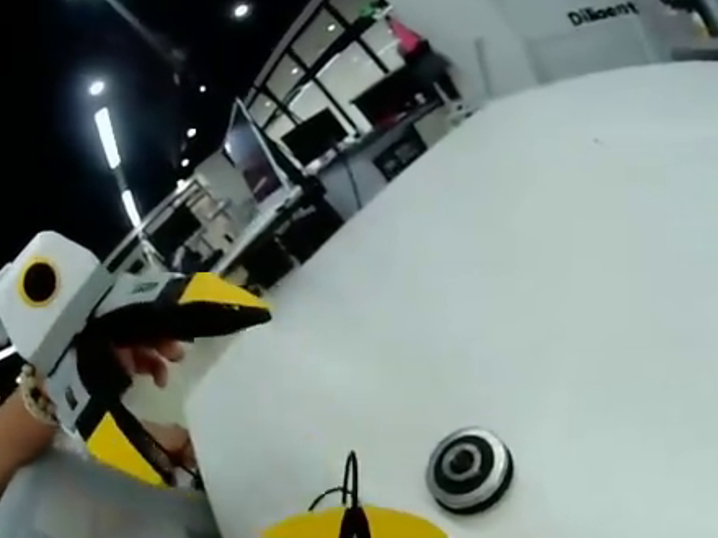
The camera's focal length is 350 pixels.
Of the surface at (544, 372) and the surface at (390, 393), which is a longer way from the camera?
surface at (390, 393)
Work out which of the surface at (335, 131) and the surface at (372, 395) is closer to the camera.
surface at (372, 395)
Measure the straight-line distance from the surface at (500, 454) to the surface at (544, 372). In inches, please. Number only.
2.5
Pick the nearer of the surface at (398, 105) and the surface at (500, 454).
surface at (500, 454)
